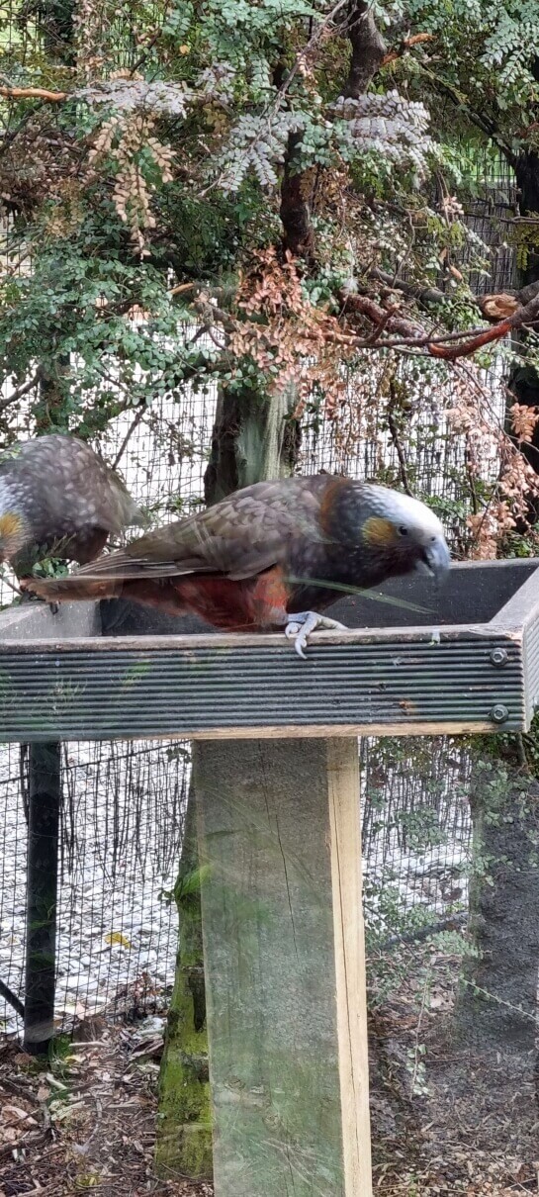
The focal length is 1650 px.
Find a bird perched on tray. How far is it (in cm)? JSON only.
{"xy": [268, 557], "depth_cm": 166.8}
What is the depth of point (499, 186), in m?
2.434
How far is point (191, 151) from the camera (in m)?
1.961
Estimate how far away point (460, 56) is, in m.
2.174
